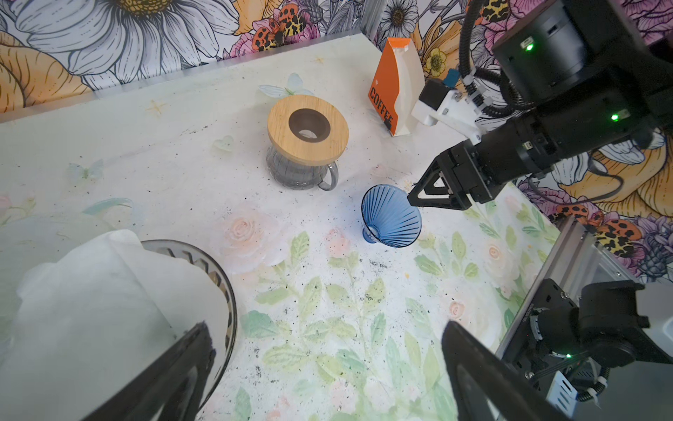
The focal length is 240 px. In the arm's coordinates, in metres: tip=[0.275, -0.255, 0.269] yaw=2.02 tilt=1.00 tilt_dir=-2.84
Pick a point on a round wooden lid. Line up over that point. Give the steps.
Round wooden lid: at (308, 127)
Going straight down, the gripper lands at: (282, 346)
Offset right in the image ≈ 0.009 m
Offset up in the image ≈ 0.276 m
Image right, in the arm's axes = (cos(yaw), sin(yaw)) = (cos(2.02), sin(2.02)) = (-0.434, 0.901)
Image up, in the arm's axes = (-sin(yaw), cos(yaw)) = (-0.901, -0.434)
Move = offset right · image right + offset up · image up = 0.009 · (-0.434, 0.901) + 0.276 · (-0.901, -0.434) = (-0.253, -0.112) m
Target = tip + move = (0.275, -0.255) + (-0.253, -0.112) = (0.022, -0.367) m
Distance to move = √((-0.253)² + (-0.112)²) = 0.277 m
Already lined up (within 0.02 m)? 0.277 ≥ 0.02, so no
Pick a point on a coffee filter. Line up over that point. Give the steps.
Coffee filter: at (91, 299)
Going straight down, the gripper lands at: (282, 346)
Offset right in the image ≈ -0.134 m
Offset up in the image ≈ 0.024 m
Image right, in the arm's axes = (cos(yaw), sin(yaw)) = (cos(2.02), sin(2.02)) = (-0.434, 0.901)
Image up, in the arm's axes = (-sin(yaw), cos(yaw)) = (-0.901, -0.434)
Move = offset right · image right + offset up · image up = -0.134 · (-0.434, 0.901) + 0.024 · (-0.901, -0.434) = (0.037, -0.131) m
Target = tip + move = (0.275, -0.255) + (0.037, -0.131) = (0.312, -0.386) m
Distance to move = √(0.037² + (-0.131)²) = 0.136 m
Already lined up (within 0.02 m)? 0.136 ≥ 0.02, so no
